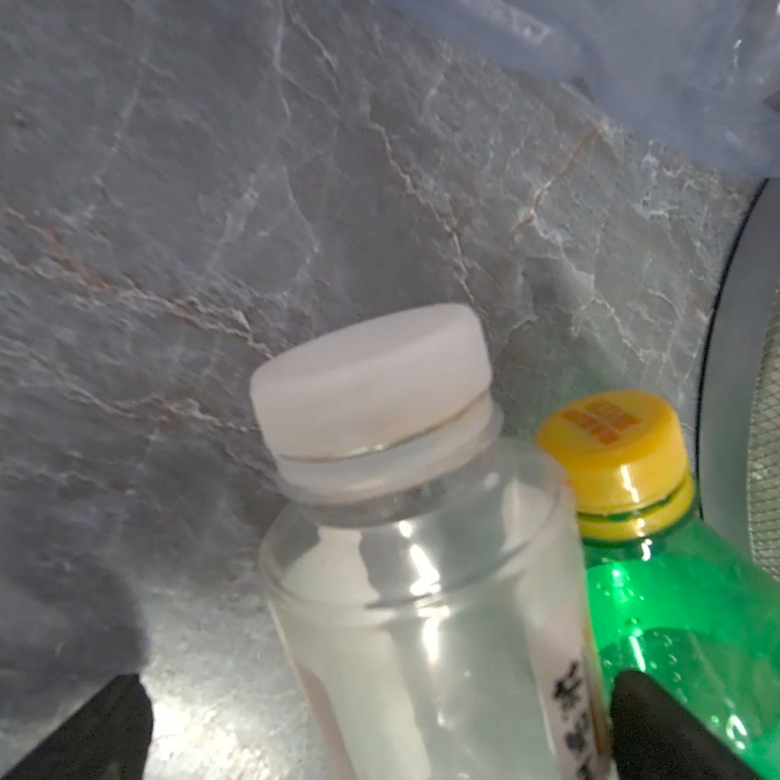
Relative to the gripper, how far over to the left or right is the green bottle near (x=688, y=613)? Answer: 7.0 centimetres to the right
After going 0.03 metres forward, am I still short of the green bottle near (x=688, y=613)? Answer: No
